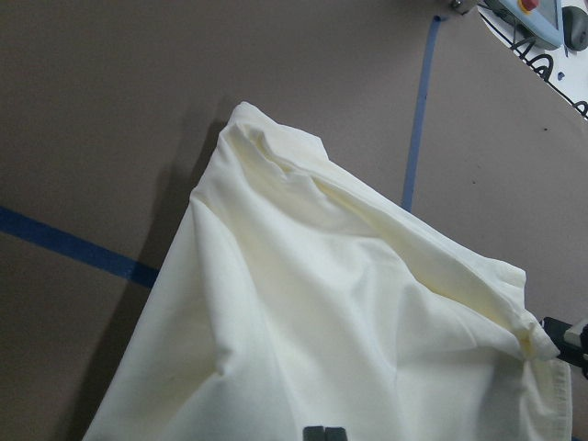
How far is the spot at pixel (18, 135) away from the spot at pixel (241, 82) (millimetres)? Digits only. 133
Find the distance between the spot at pixel (148, 16) and the camera. [millimetres] Digits only. 257
I'd like to know the distance between the spot at pixel (148, 16) and the spot at pixel (436, 396). [millimetres] Digits only. 302
What's the range from the camera to the spot at pixel (241, 82) (millimetres)? Digits only. 280
